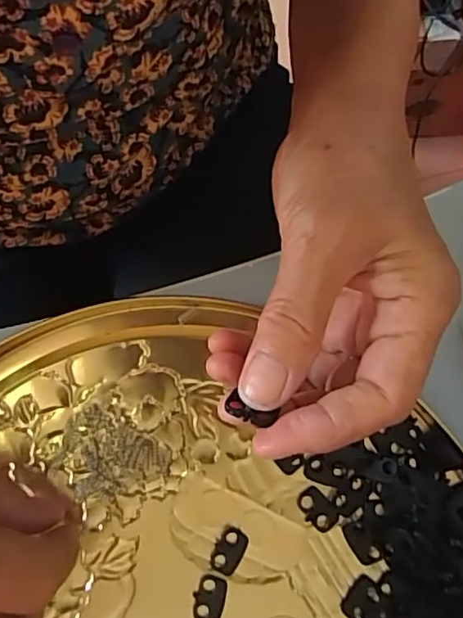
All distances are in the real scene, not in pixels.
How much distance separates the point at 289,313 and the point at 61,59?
152 millimetres

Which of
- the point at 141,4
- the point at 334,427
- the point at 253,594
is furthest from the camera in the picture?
the point at 253,594

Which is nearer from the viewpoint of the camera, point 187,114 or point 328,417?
point 328,417

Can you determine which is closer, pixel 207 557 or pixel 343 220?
pixel 343 220

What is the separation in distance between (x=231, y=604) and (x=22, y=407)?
0.13 meters

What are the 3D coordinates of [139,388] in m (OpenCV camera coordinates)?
(-0.043, 0.037, 0.265)

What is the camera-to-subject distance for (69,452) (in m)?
0.26

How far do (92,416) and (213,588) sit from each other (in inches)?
3.58

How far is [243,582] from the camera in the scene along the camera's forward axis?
254 millimetres

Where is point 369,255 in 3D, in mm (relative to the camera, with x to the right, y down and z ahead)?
(47, -18, 194)

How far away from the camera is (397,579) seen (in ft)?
0.84

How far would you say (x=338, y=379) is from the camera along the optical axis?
0.21 metres

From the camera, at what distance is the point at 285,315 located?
19.2cm

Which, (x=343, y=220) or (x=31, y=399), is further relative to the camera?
(x=31, y=399)

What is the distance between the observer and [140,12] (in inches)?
8.77

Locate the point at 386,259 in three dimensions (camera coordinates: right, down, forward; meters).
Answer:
(0.052, -0.017, 0.193)

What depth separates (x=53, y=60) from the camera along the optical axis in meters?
0.24

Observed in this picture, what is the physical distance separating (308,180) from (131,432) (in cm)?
14.0

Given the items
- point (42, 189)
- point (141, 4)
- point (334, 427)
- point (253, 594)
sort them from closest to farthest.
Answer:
1. point (334, 427)
2. point (141, 4)
3. point (253, 594)
4. point (42, 189)

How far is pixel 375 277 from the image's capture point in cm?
19.6

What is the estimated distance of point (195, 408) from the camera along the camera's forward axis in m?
0.27

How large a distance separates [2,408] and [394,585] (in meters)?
0.19

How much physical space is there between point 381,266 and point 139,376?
0.418 feet
